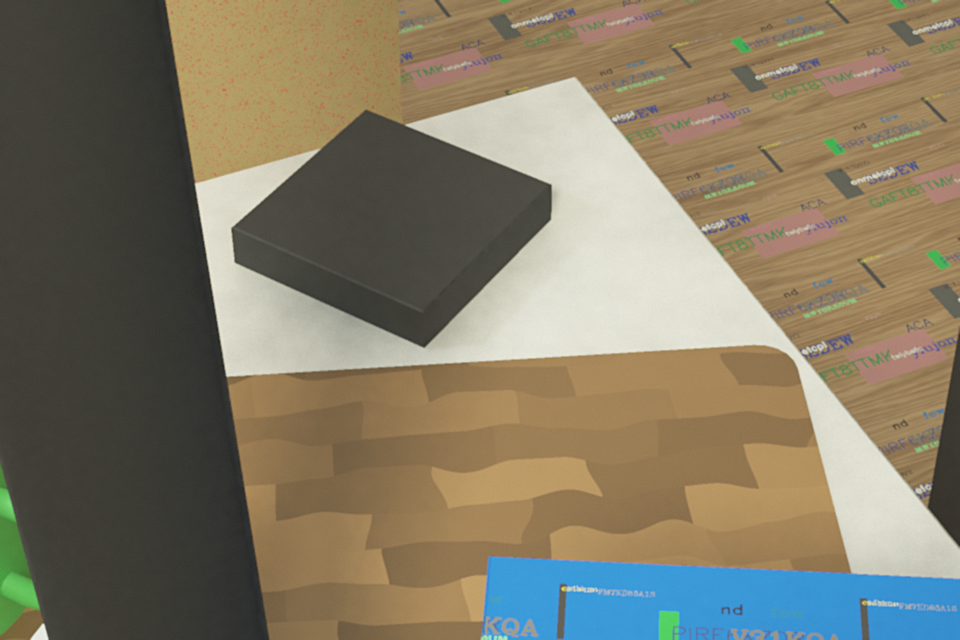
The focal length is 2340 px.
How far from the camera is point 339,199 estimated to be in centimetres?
102.3

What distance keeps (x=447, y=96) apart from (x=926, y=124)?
0.528 meters

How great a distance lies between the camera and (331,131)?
1.422 meters

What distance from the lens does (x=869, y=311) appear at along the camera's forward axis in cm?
233.2

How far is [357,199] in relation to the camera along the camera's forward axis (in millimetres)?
1023

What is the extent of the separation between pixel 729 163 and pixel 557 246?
1502mm

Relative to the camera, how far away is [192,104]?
1.364 metres

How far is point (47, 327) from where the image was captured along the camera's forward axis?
0.531m

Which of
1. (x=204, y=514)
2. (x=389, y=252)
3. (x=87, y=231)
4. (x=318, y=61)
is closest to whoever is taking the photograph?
(x=87, y=231)

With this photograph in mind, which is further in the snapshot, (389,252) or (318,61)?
(318,61)

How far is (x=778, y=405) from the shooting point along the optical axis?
0.955m

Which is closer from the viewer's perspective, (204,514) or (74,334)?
(74,334)

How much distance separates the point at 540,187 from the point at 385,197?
0.068 metres

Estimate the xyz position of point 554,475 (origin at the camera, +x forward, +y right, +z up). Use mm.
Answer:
(927, 30, -62)

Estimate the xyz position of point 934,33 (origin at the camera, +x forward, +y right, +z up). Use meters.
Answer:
(2.682, 0.522, 0.329)

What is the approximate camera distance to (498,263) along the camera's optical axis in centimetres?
101.3

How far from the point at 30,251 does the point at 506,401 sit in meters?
0.460

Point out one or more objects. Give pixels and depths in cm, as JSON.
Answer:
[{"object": "box", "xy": [393, 226], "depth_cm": 100.9}]
